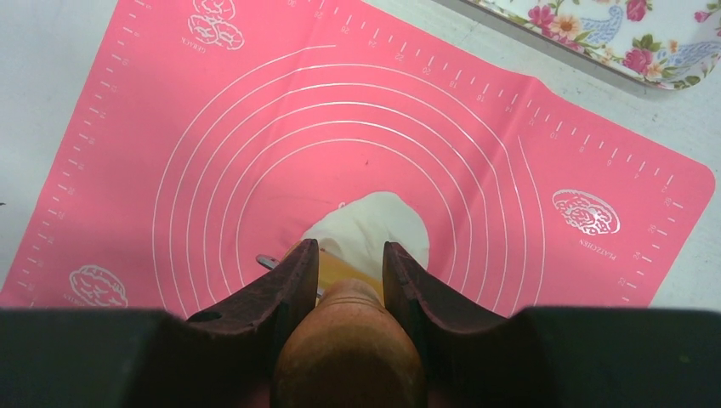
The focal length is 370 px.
The spot at (466,35) sits 0.230 metres from the camera.
The Euclidean distance from the spot at (601,252) to the spot at (480,56) measures 0.148 metres.
Along the camera's viewing axis, the spot at (480,56) is 0.230 metres out.
The spot at (635,192) is at a depth of 0.232 metres.
The scene depth at the spot at (601,252) is 0.236 metres.
